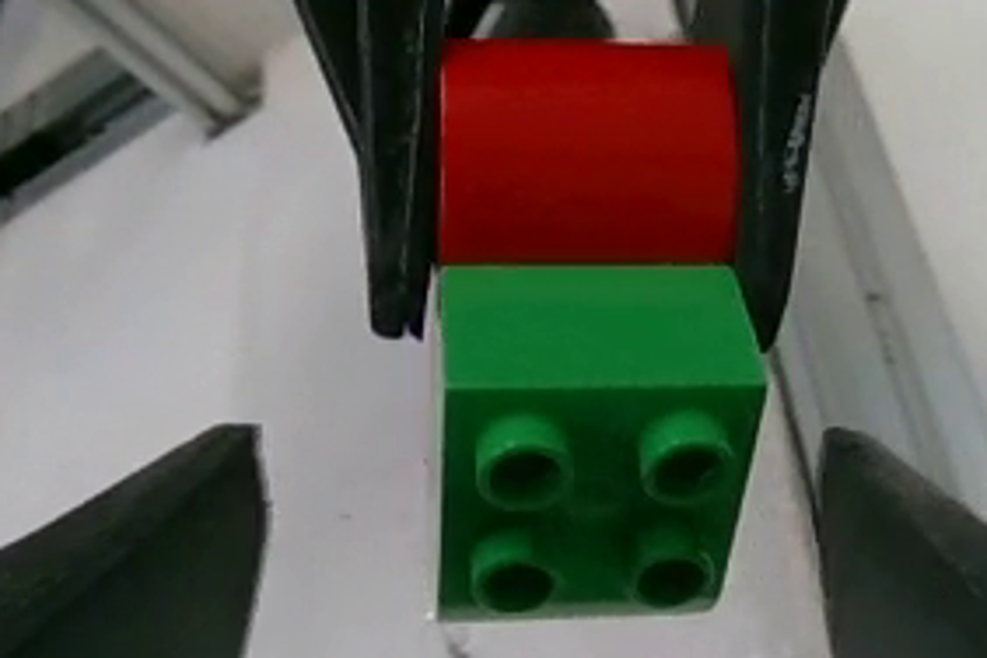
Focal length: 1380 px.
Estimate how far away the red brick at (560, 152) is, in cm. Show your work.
Actual size: about 3.1 cm
Edge pixels: (442, 152), (736, 152)
Size in the image = 736 - 442 = 294 px
Depth = focal length * actual size / size in the image = 1380 * 3.1 / 294 = 14.6 cm
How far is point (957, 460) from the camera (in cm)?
45.7
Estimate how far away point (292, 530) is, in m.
0.621
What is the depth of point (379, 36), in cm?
14.6
